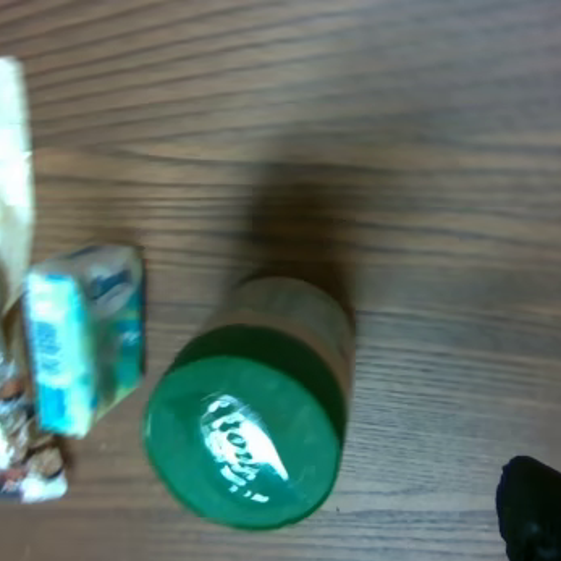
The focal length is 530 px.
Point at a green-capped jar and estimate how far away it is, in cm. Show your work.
Pixel: (249, 398)
Endpoints: (157, 386), (347, 415)
Span in the image = sqrt((347 - 157)^2 + (415 - 386)^2) = 192 px
True span ≈ 6.1 cm
Depth = focal length * true span / span in the image = 530 * 6.1 / 192 = 16.8 cm
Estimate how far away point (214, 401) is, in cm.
16.1
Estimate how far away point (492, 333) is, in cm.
21.9
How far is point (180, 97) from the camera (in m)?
0.219
